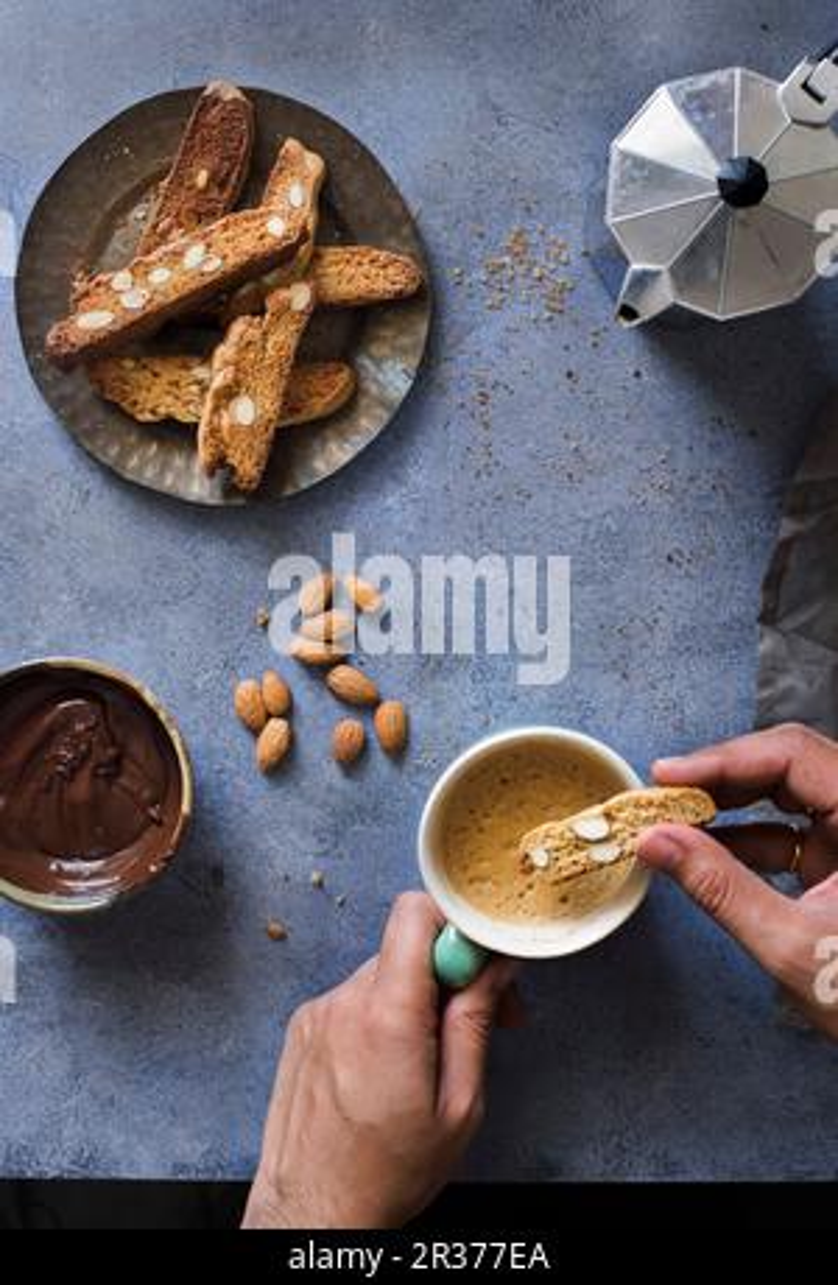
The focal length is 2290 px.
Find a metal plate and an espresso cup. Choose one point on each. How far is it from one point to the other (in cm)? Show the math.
Metal plate: at (110, 238), depth ≈ 98.9 cm
Espresso cup: at (484, 926), depth ≈ 93.6 cm
Gap across the image ≈ 33.1 cm
Depth gap = 98.9 - 93.6 = 5.3 cm
Distance = √(gap across the image² + depth gap²) = √(33.1² + 5.3²) = 33.5 cm
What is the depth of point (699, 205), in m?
0.929
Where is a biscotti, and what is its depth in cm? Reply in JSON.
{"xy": [191, 386], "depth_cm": 97.9}
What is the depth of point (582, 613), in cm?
99.6
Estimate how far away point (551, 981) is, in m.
0.996
